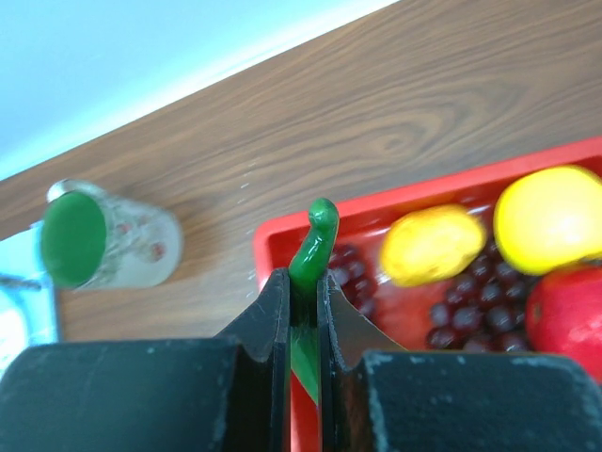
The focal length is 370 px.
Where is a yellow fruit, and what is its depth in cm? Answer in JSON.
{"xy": [431, 244], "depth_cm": 29.9}
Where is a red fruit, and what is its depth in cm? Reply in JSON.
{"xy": [562, 314], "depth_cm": 24.0}
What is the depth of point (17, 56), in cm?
38.3
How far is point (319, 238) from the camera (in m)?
0.12
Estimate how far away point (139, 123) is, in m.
0.50
